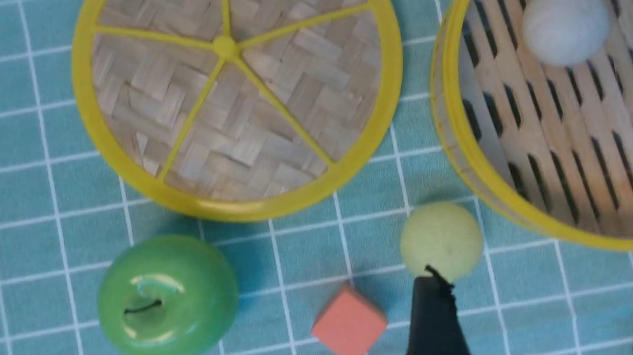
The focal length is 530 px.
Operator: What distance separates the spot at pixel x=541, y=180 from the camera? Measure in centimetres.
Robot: 34.2 centimetres
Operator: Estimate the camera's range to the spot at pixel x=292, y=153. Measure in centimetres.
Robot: 34.7 centimetres
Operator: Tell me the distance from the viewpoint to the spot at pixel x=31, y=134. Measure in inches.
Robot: 15.1 inches
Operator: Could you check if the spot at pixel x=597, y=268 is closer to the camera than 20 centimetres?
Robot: No
